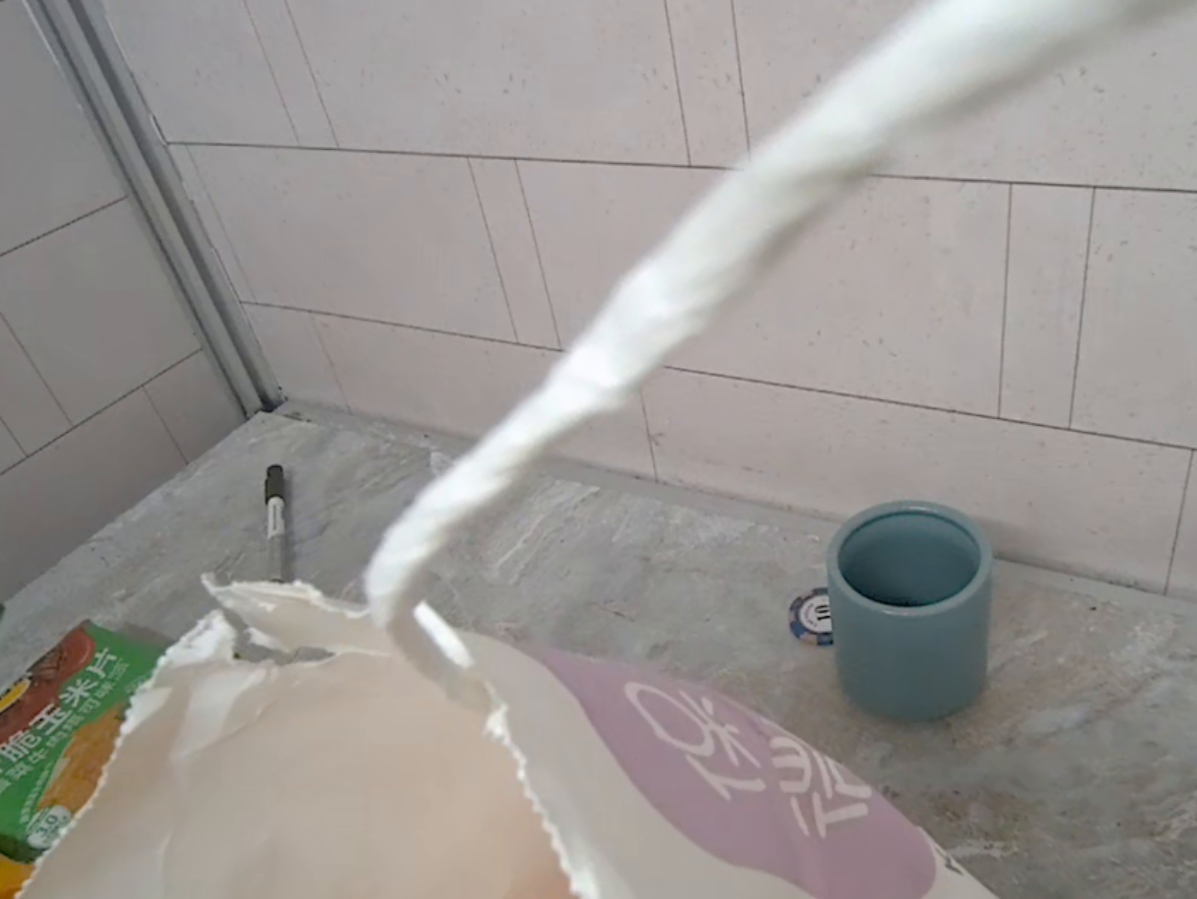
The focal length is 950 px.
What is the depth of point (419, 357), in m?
0.72
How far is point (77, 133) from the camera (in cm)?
68.9
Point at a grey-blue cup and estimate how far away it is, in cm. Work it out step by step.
Pixel: (904, 557)
Edge pixels: (831, 610), (989, 610)
Apparent size = 989 - 831 = 158 px
Real size ≈ 7.1 cm
Distance = focal length × real size / apparent size = 950 × 7.1 / 158 = 42.7 cm
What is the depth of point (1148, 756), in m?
0.43
